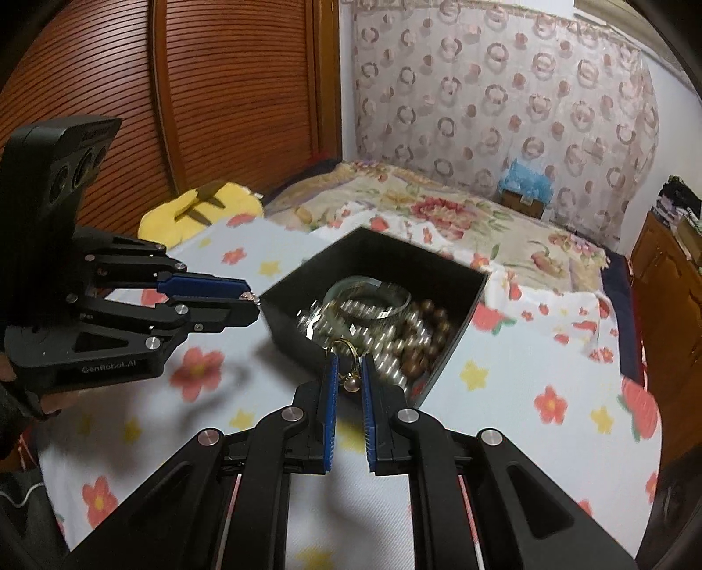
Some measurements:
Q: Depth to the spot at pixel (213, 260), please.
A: 12.9 in from the camera.
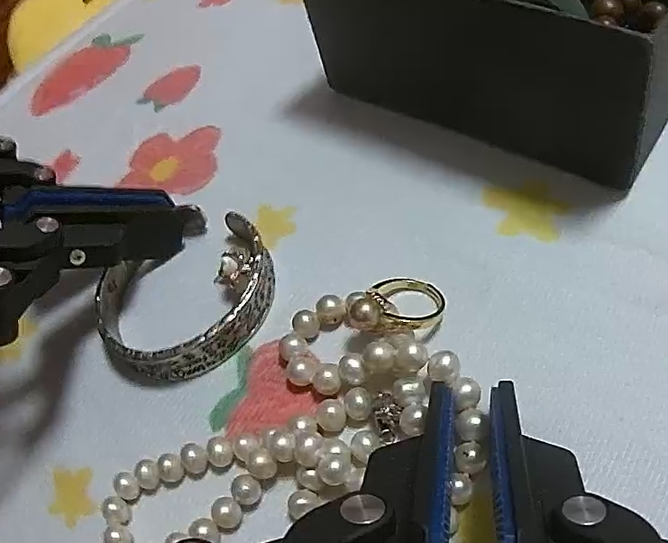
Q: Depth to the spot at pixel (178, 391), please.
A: 6.1 in from the camera.
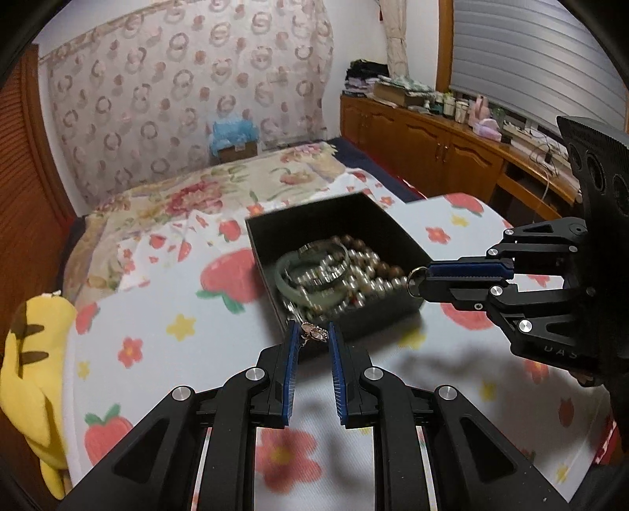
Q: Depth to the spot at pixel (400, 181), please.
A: 38.6 in from the camera.
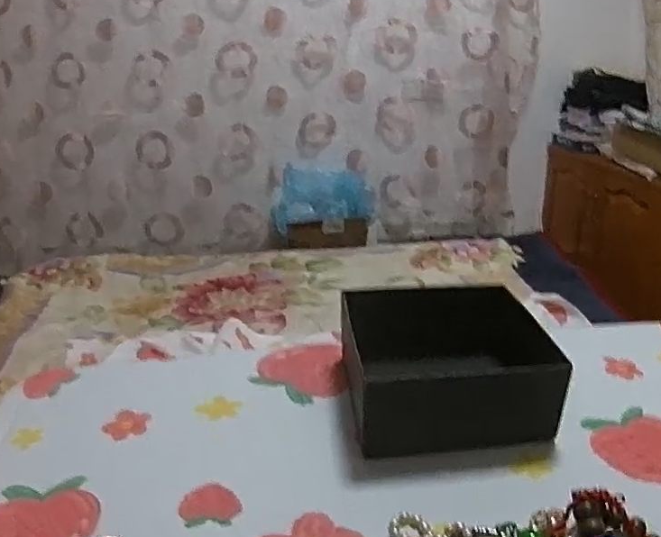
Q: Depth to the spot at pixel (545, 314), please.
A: 41.0 in from the camera.
